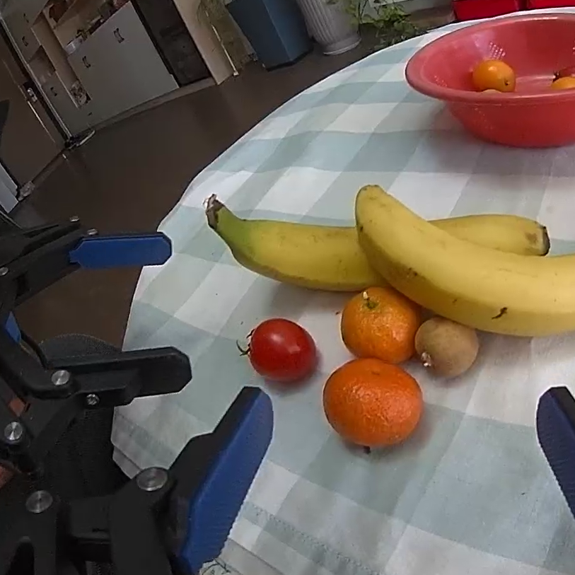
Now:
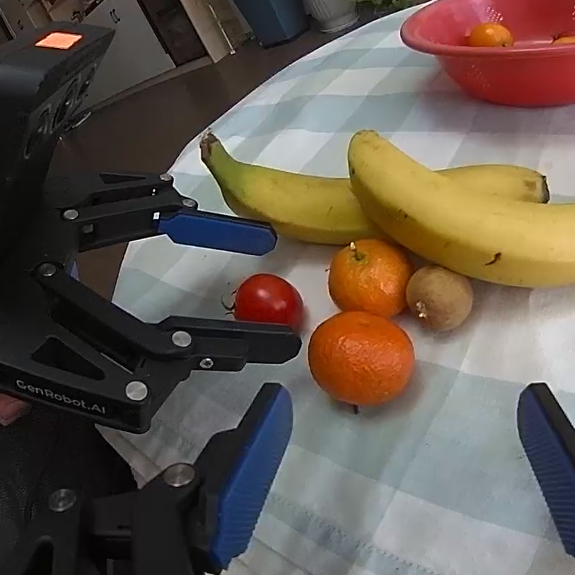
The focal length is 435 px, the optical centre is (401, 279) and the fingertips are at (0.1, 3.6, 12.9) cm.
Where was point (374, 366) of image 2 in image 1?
[386, 413]
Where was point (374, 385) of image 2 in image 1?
[385, 430]
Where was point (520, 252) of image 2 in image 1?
[524, 305]
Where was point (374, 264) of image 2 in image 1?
[386, 313]
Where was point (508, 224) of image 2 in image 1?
[512, 279]
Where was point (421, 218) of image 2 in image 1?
[430, 276]
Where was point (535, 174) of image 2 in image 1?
[535, 225]
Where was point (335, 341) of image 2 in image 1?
[349, 389]
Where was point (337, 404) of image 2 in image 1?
[350, 445]
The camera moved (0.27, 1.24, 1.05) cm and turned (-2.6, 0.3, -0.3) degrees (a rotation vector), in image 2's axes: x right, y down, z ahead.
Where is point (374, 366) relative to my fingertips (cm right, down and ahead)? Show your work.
Match in image 1: (386, 413)
Lens distortion: too large to triangulate
Estimated depth ≈ 14.7 cm
Right of the camera = (x - centre x) · depth / focal length = (374 - 401) · 14.7 / 435 = -0.9 cm
Down from the camera = (y - centre y) · depth / focal length = (366 - 279) · 14.7 / 435 = 2.9 cm
Offset = (right, down, depth) - fingertips = (-0.9, 2.9, 14.7) - (0.1, 3.6, 12.9) = (-1.0, -0.7, 1.8) cm
If I closed now, would that point be between the fingertips? no
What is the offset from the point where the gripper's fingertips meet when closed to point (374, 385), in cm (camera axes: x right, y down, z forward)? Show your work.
Match in image 1: (385, 430)
Lens distortion: too large to triangulate
Estimated depth ≈ 14.8 cm
Right of the camera = (x - centre x) · depth / focal length = (374 - 401) · 14.8 / 435 = -0.9 cm
Down from the camera = (y - centre y) · depth / focal length = (385 - 279) · 14.8 / 435 = 3.6 cm
Offset = (right, down, depth) - fingertips = (-0.9, 3.6, 14.8) - (0.1, 3.6, 12.9) = (-1.0, 0.0, 1.9) cm
If I closed now, would that point be between the fingertips? no
